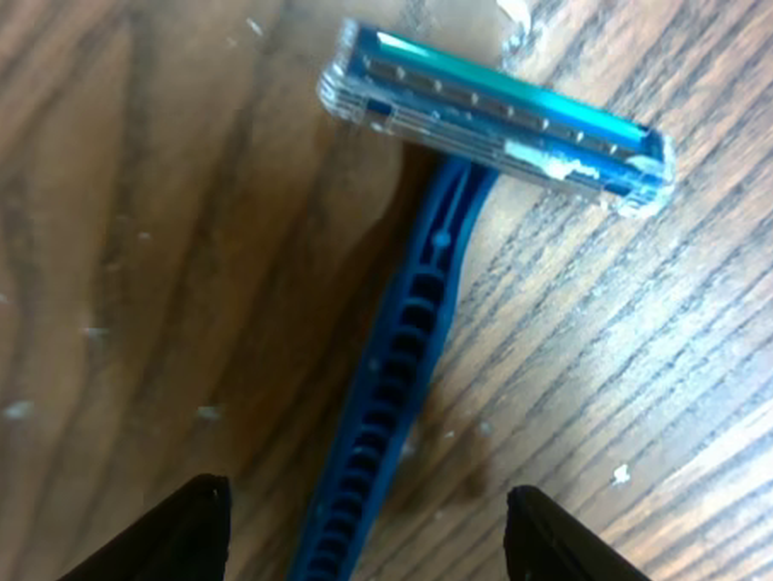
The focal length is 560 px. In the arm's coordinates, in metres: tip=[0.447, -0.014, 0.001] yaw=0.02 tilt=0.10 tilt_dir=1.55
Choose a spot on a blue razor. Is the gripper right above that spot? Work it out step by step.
Blue razor: pixel (511, 129)
Where the gripper would land: (359, 502)
Gap right in the image ≈ 0.019 m
Gap up in the image ≈ 0.063 m
Image right, in the arm's axes = (cos(yaw), sin(yaw)) = (cos(0.02), sin(0.02)) = (1.000, 0.020)
Image up, in the arm's axes = (-sin(yaw), cos(yaw)) = (-0.020, 1.000)
Move = gap right × image right + gap up × image up = 0.019 × (1.000, 0.020) + 0.063 × (-0.020, 1.000) = (0.018, 0.063) m
Goal = tip + move = (0.447, -0.014) + (0.018, 0.063) = (0.465, 0.049) m
Length of the move = √(0.018² + 0.063²) = 0.066 m
Lined up (within 0.02 m)? 0.066 ≥ 0.02, so no
